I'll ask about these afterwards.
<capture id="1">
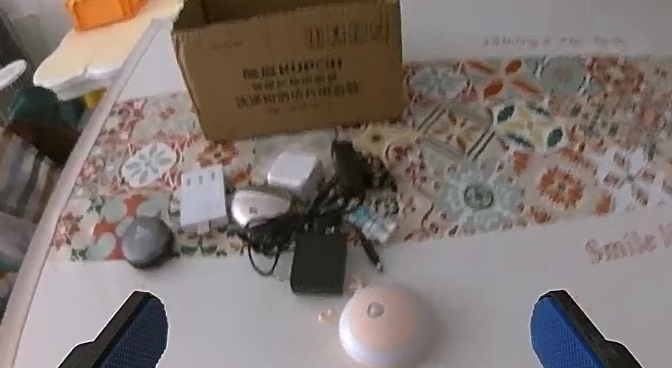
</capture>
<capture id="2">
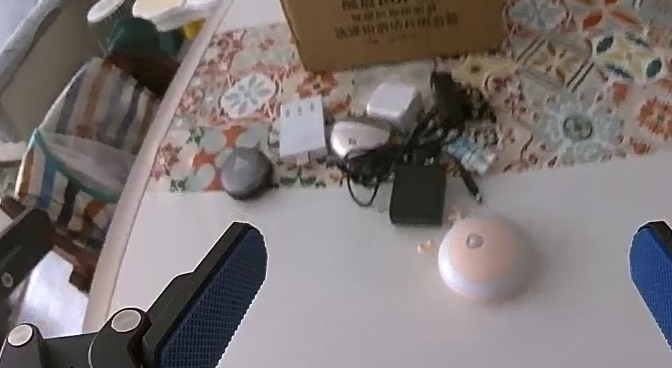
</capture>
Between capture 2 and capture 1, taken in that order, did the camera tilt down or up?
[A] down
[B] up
[B] up
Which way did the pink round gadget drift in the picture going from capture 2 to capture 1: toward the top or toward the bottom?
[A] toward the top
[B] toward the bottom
[B] toward the bottom
